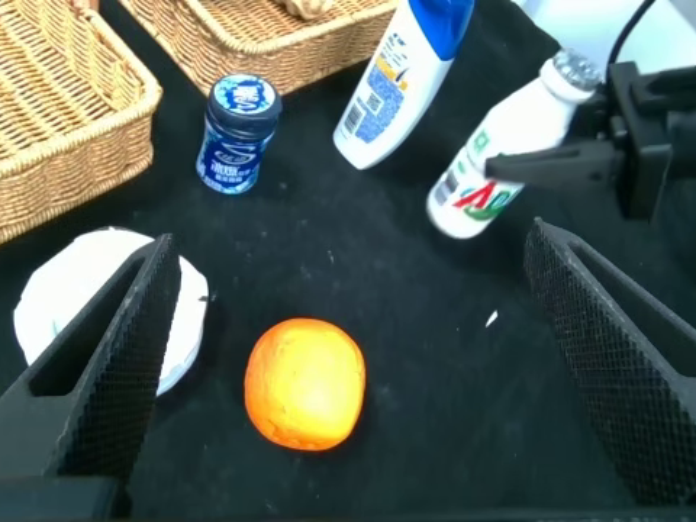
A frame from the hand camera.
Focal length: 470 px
point (125,39) camera depth	39.6 centimeters
point (225,441) to point (483,247) straight line	28.7 centimeters
point (483,247) depth value	44.6 centimeters
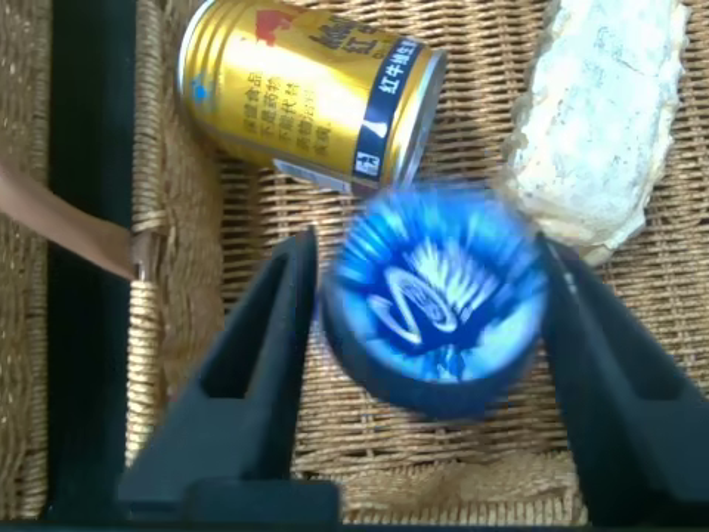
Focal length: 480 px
point (480,79) camera depth	23.6 centimeters
point (480,79) to point (671,501) straight line	21.1 centimeters
point (111,352) depth value	22.9 centimeters
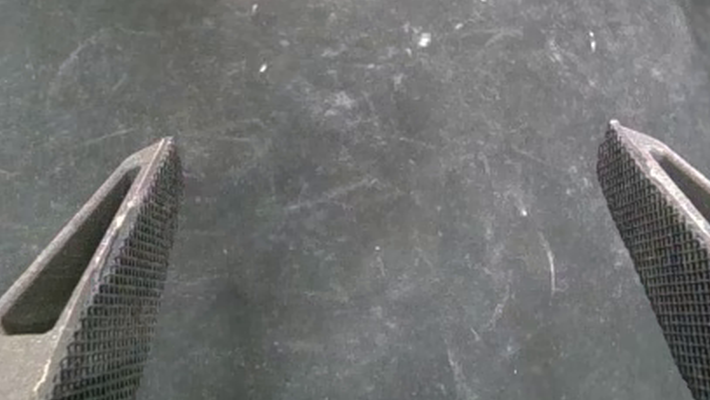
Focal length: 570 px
point (21,67) camera depth	18.4 centimeters
point (670,77) to point (398,226) straight line	19.3 centimeters
point (403,222) depth value	22.4 centimeters
